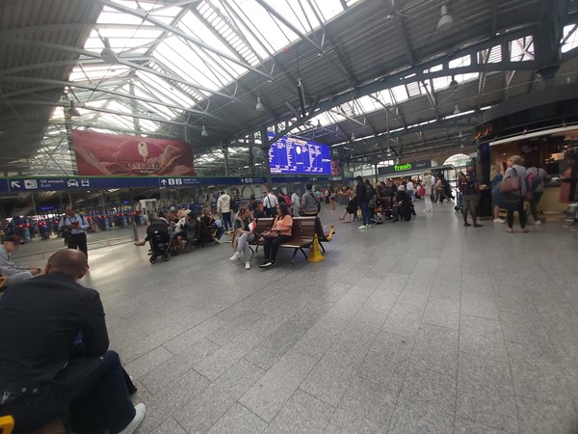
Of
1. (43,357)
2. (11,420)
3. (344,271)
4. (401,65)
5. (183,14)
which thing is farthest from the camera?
(401,65)

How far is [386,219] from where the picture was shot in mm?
9922

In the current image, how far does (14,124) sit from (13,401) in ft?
55.7

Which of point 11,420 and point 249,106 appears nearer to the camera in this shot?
point 11,420

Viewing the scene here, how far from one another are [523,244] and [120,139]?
17.4 m

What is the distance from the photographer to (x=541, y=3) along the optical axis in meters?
7.77

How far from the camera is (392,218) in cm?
959

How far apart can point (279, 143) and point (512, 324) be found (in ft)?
53.7

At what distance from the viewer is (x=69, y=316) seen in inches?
50.5

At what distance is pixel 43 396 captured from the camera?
1180mm

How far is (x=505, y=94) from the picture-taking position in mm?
16953

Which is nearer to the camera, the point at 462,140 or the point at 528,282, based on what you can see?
the point at 528,282

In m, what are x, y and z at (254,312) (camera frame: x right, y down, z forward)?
(-0.46, 1.29, 3.05)

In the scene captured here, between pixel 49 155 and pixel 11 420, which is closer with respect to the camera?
pixel 11 420

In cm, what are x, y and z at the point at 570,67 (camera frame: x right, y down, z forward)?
(1713, -905, 1380)

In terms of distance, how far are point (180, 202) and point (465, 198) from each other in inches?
663

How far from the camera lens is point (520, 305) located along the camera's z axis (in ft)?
8.45

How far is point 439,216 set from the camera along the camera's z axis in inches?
367

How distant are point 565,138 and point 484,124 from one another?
203cm

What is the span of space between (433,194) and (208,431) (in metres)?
18.5

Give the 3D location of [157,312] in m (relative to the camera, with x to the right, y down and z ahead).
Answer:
(-1.96, 1.43, 3.38)

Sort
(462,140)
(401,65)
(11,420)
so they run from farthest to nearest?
(462,140), (401,65), (11,420)

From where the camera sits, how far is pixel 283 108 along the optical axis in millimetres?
14969
